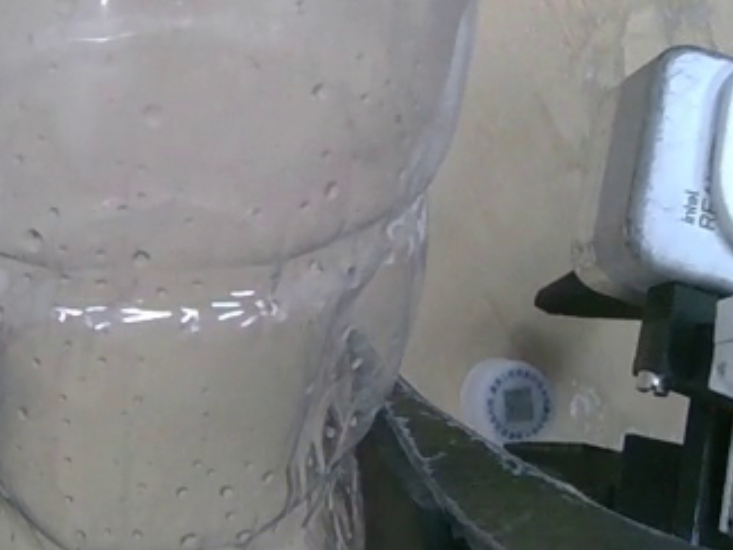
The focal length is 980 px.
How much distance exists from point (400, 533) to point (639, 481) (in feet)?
0.482

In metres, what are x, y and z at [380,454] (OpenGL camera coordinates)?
(0.001, -0.017, -0.100)

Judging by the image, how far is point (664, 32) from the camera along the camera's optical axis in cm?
39.9

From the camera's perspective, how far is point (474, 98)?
0.365 meters

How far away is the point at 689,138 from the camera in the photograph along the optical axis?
172mm

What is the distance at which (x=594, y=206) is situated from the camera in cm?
18.6

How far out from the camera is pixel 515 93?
1.220ft

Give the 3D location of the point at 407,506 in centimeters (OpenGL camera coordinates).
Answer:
(0.3, -2.0, -8.7)

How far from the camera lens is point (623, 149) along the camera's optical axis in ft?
0.595

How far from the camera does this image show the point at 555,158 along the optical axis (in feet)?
1.236

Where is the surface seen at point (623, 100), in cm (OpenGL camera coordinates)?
(4.6, 3.3, -18.7)

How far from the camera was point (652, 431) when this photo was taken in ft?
1.265

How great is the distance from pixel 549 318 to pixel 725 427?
0.160 m

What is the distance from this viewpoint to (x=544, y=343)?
37.0 cm
